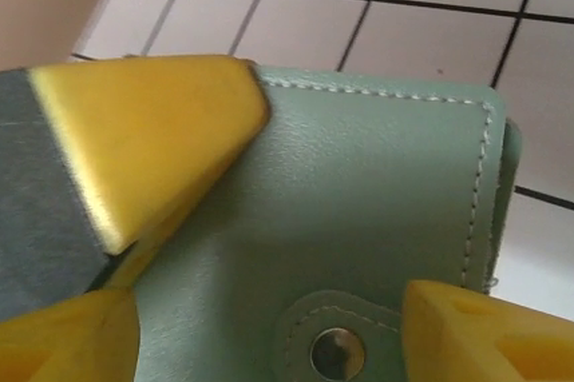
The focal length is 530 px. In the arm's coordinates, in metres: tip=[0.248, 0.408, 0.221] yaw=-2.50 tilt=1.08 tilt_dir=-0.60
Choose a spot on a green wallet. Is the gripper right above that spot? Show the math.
Green wallet: pixel (377, 180)
Spot straight below the gripper: (282, 317)
Error right in the picture: about 0.024 m
Error up in the picture: about 0.020 m
Picture right, in the arm's axes = (cos(yaw), sin(yaw)) = (cos(-2.50), sin(-2.50)) = (-0.801, -0.598)
Picture up, in the arm's axes = (-sin(yaw), cos(yaw)) = (0.598, -0.801)
Move = error right * picture right + error up * picture up = 0.024 * (-0.801, -0.598) + 0.020 * (0.598, -0.801) = (-0.007, -0.030) m
Goal = tip + move = (0.248, 0.408) + (-0.007, -0.030) = (0.241, 0.378) m
Length of the move = sqrt((-0.007)^2 + (-0.030)^2) = 0.031 m
Lined up (within 0.02 m)? 0.031 >= 0.02, so no
